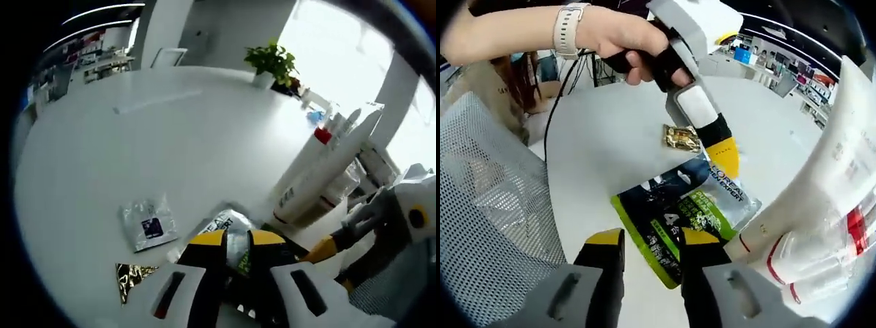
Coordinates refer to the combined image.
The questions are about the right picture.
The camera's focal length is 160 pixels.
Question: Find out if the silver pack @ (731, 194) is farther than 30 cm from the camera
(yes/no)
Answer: no

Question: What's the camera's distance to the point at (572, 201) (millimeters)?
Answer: 156 mm from the camera.

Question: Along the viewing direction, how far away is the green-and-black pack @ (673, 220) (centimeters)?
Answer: About 15.3 cm.

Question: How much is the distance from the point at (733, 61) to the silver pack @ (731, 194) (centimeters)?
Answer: Roughly 265.1 cm in a straight line.

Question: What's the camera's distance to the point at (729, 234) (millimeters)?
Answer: Depth: 144 mm.

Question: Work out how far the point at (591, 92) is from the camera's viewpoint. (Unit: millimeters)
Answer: 360 mm or so.

